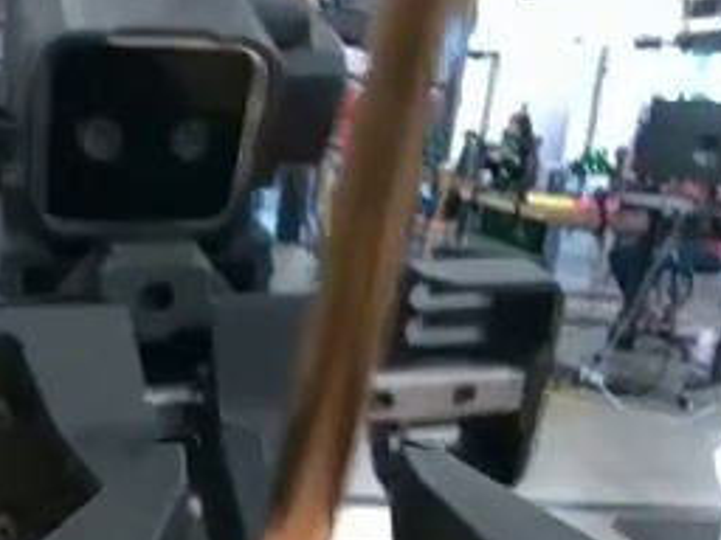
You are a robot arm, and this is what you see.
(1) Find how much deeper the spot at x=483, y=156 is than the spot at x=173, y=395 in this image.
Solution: approximately 4.99m
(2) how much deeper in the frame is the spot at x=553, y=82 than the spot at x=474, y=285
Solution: approximately 5.09m
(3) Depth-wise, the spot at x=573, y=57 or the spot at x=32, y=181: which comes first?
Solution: the spot at x=32, y=181
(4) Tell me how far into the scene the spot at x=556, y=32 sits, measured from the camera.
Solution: approximately 5.31m
